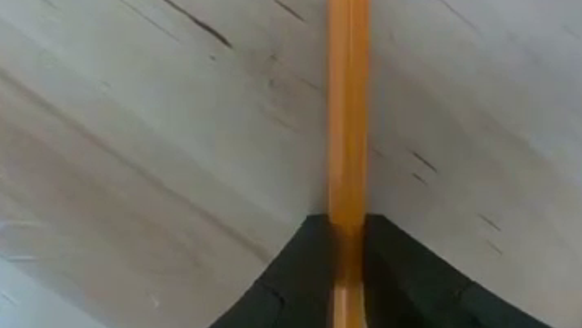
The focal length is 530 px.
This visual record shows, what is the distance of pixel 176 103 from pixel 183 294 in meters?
0.043

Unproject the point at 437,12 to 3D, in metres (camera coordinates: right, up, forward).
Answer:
(0.027, 0.028, 0.097)

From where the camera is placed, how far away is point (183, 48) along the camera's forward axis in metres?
0.100

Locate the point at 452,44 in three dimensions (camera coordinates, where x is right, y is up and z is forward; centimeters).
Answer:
(3.1, 2.3, 9.9)

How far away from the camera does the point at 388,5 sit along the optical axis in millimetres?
97

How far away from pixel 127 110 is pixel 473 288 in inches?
2.77

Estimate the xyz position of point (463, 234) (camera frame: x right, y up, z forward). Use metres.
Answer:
(0.037, -0.015, 0.113)

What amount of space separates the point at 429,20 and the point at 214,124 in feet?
0.150

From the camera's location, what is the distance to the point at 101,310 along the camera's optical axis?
12.0 centimetres

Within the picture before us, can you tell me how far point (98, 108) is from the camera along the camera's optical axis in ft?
0.340

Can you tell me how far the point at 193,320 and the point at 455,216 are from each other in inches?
2.44

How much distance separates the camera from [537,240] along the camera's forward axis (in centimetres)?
11.3

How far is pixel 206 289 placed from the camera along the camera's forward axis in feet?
0.386

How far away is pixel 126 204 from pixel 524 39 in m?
0.085

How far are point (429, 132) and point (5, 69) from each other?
0.083 metres

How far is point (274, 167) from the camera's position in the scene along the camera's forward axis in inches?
4.24

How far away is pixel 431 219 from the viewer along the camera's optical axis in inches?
4.38

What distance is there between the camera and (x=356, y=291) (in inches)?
4.38

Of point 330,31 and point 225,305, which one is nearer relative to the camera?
point 330,31
